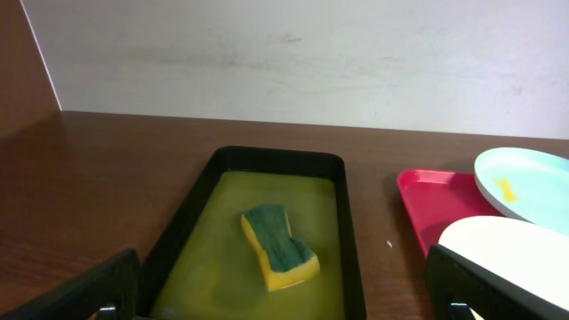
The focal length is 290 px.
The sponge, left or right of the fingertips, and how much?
right 0.2 centimeters
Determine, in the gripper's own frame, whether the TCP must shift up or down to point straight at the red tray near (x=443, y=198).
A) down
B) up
A)
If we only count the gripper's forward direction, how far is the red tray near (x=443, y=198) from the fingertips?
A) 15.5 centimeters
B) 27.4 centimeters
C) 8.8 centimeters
B)
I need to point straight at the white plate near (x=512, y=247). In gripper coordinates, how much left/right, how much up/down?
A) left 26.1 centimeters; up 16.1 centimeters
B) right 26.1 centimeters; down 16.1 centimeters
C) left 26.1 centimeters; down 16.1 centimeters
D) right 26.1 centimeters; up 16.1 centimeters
B)
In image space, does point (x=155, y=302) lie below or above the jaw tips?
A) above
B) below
B)
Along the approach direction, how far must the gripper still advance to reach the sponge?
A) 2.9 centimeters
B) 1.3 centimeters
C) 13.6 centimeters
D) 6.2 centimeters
C)
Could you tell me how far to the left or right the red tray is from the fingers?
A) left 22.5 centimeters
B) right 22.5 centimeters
B)
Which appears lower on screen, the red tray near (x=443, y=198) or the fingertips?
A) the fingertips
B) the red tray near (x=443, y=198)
A)
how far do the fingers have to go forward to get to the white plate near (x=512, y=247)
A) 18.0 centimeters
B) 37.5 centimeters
A)
